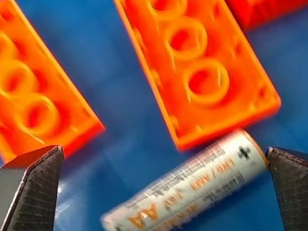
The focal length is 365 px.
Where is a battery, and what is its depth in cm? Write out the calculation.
Pixel: (184, 194)
Edges: (170, 171), (198, 214)
Apparent span = √((198 − 170)² + (214 − 171)²) = 51 px
Physical span ≈ 1.5 cm
Distance = focal length × physical span ÷ apparent span = 365 × 1.5 ÷ 51 = 10.7 cm
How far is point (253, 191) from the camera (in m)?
0.110
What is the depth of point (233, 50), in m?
0.117
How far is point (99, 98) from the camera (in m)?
0.128
